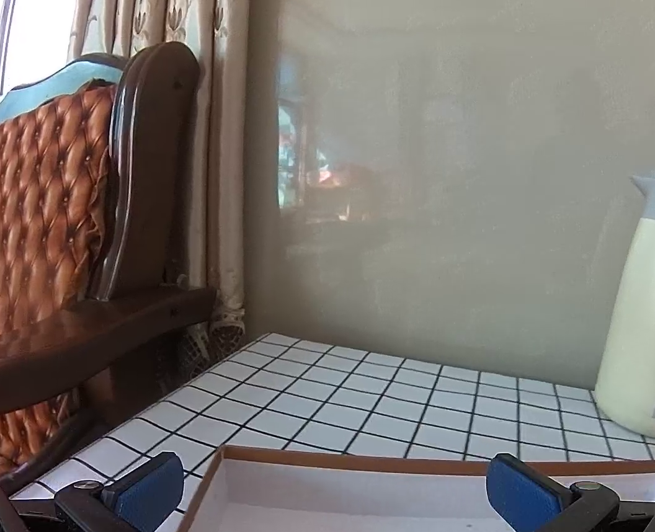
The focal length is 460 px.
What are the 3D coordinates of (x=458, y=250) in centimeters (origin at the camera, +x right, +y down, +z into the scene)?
(16.5, -2.3, 57.3)

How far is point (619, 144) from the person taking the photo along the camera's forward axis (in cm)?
47.8

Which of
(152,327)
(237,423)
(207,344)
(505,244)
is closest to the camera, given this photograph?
(237,423)

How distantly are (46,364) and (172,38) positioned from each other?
49.9 centimetres

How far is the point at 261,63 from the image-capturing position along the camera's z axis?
636 mm

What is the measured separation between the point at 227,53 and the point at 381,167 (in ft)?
0.883

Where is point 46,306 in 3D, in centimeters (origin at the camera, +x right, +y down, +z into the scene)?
(-35.3, 3.7, 50.6)

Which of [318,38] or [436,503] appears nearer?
[436,503]

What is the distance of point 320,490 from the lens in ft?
0.883

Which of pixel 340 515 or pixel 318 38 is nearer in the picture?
pixel 340 515

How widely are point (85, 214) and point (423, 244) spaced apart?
427 mm

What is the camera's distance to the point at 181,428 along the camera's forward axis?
0.375m

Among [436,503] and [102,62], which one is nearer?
[436,503]

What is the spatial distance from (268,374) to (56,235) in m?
0.327

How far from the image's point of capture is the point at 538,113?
20.20 inches

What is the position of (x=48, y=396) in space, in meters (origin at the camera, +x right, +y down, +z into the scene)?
(-0.253, 0.107, 0.351)

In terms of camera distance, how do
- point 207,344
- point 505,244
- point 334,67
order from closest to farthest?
1. point 505,244
2. point 334,67
3. point 207,344

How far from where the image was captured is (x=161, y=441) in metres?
0.350

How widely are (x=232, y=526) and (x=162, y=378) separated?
34.7 centimetres

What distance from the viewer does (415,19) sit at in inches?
21.67

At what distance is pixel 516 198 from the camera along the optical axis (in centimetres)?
53.8

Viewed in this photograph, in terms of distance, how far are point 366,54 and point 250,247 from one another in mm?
322

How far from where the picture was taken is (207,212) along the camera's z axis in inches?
25.21
